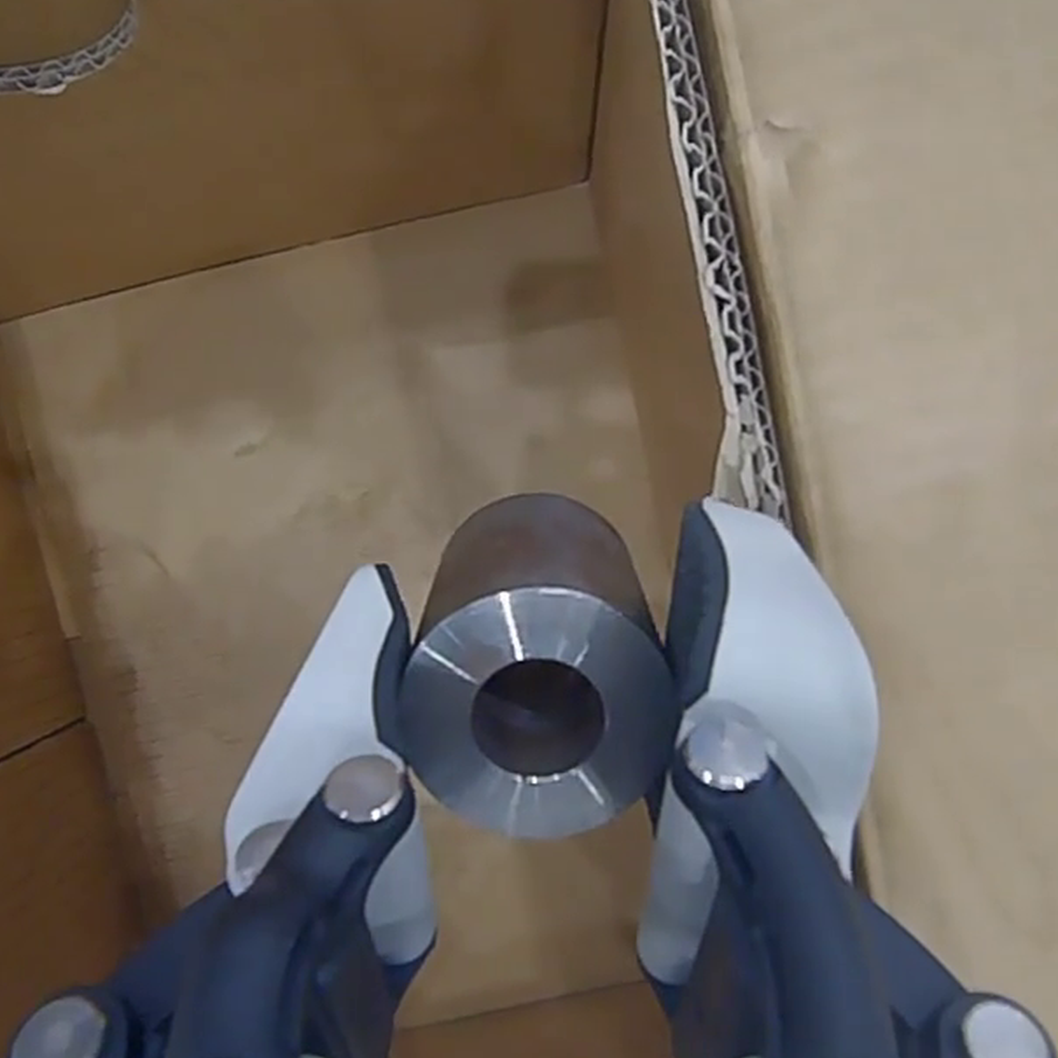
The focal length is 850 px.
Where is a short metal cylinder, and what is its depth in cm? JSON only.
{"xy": [534, 688], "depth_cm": 11.0}
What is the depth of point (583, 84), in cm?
21.1
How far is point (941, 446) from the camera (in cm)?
13.2
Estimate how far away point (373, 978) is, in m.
0.091
